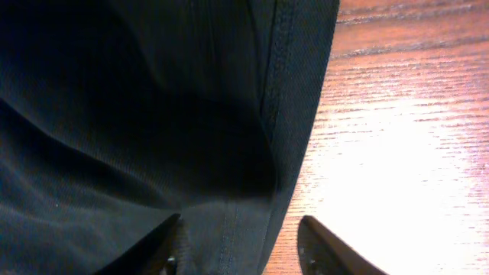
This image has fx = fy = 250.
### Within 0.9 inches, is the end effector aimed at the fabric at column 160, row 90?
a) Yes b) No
b

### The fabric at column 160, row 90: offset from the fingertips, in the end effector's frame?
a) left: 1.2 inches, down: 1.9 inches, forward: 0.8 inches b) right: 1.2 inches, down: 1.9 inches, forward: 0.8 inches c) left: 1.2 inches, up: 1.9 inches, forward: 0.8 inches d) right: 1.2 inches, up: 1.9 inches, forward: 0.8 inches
c

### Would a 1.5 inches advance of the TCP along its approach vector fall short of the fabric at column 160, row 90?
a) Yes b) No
b

